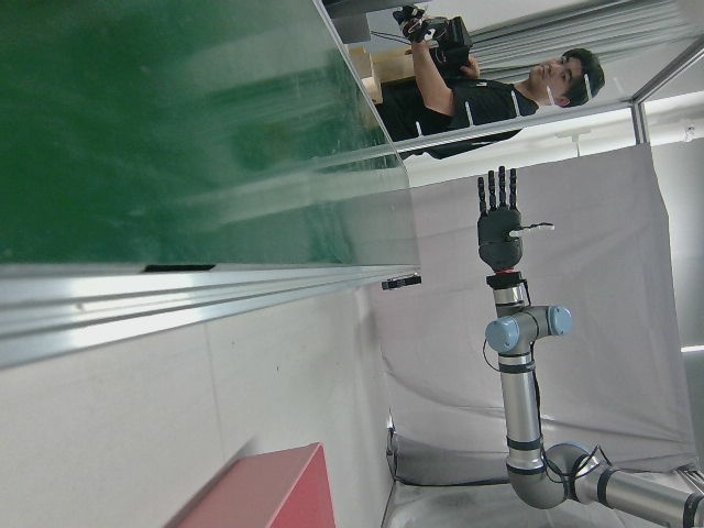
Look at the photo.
### Do you think the point at column 19, row 256 or the point at column 669, row 336 is closer to the camera?
the point at column 19, row 256

### Do you think the point at column 53, row 493 or the point at column 407, row 363 is closer to the camera?
the point at column 53, row 493

### Do you think the point at column 674, row 355 or the point at column 212, row 22 is closer to the camera?
the point at column 212, row 22

### What's the distance from my viewpoint to the point at column 441, row 480? Round it.
5 feet

### Give an estimate of the distance between the point at column 441, row 480 and the point at column 19, row 256. Round it.
6 feet

